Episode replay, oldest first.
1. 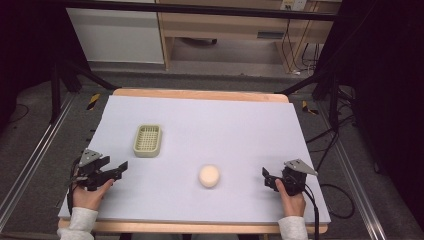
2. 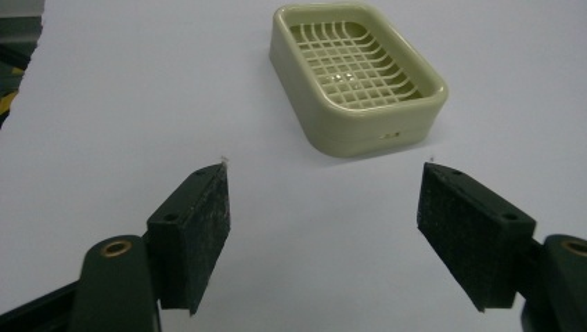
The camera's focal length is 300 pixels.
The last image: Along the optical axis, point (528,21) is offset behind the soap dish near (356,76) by 120 mm.
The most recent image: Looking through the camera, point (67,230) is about 137 mm away.
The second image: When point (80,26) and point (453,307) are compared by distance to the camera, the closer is point (453,307).
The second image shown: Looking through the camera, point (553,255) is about 60 mm away.
